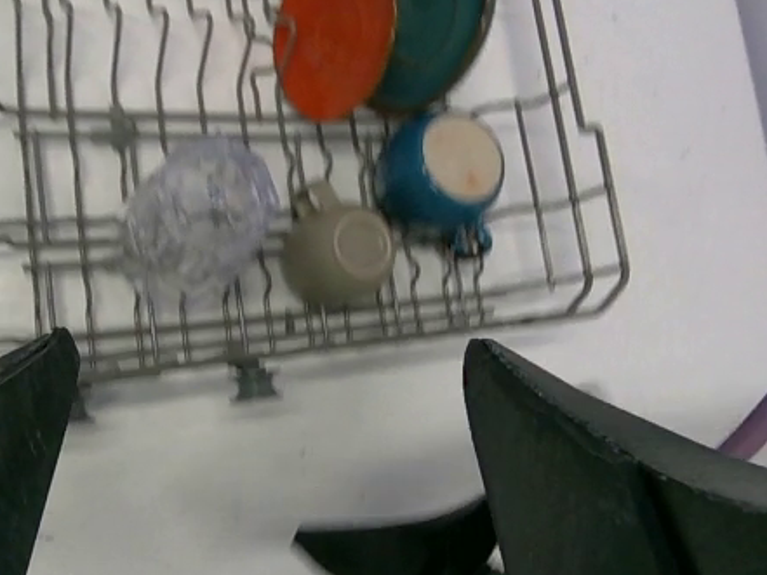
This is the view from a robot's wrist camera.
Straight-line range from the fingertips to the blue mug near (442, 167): 0.326 metres.
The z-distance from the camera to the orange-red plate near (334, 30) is 0.443 metres.
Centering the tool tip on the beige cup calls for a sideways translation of 0.030 metres right.
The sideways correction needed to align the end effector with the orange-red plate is 0.027 metres right.
